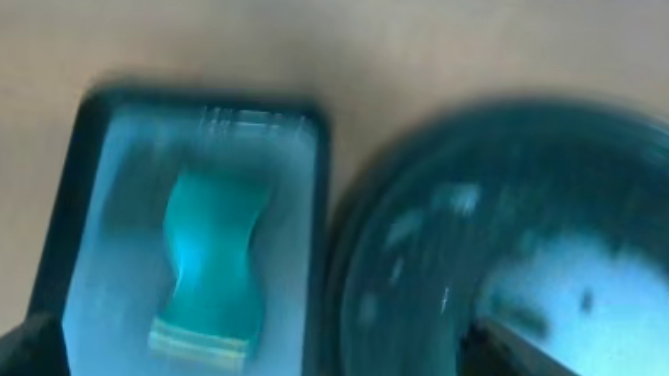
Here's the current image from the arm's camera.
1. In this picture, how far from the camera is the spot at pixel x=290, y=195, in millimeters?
The camera is 416 mm from the spot at pixel x=290, y=195.
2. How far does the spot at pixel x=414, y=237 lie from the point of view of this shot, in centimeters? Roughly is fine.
Maybe 42 cm.
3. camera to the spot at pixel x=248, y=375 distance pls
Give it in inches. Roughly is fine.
Roughly 15 in.
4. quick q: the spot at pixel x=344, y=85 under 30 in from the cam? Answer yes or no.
yes
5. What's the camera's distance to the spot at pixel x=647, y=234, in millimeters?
It's 436 mm away.
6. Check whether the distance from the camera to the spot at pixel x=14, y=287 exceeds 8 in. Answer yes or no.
yes
